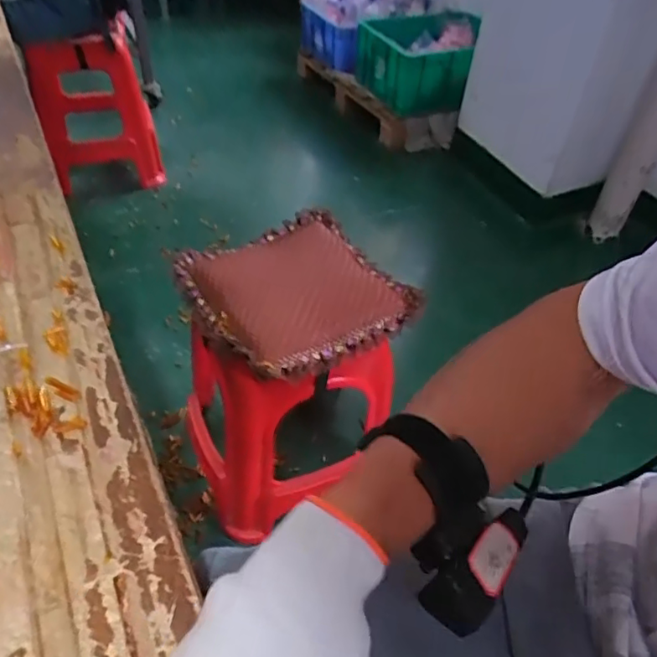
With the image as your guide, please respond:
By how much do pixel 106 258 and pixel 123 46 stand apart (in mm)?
640

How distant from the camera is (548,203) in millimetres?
2608

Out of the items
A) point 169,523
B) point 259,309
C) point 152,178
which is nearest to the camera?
point 169,523

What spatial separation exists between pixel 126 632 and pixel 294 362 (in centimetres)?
53.5

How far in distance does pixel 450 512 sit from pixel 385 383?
2.386 ft

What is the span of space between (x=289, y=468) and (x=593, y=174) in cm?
209.0

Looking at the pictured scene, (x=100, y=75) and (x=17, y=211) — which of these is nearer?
(x=17, y=211)

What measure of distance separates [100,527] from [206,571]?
0.14 metres

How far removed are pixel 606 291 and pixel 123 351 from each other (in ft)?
4.60

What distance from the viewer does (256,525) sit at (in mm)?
1116

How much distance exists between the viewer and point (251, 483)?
1.09 metres

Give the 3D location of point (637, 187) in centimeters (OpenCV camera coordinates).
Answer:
(123.3, -56.4, 227.8)

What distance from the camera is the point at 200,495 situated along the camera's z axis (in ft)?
3.98

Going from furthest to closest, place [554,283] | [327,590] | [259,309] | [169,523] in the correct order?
[554,283], [259,309], [169,523], [327,590]

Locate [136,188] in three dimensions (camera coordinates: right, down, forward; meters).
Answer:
(-0.729, -0.532, 2.161)

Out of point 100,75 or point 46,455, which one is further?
point 100,75

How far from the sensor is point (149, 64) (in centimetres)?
251.8

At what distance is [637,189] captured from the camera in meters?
2.27

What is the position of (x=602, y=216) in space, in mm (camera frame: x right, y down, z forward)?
(1149, -470, 2395)

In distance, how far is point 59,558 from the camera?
0.37 metres

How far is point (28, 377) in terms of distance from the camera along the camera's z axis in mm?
468

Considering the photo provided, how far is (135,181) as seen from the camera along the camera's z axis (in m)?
2.14

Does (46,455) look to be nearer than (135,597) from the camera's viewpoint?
No
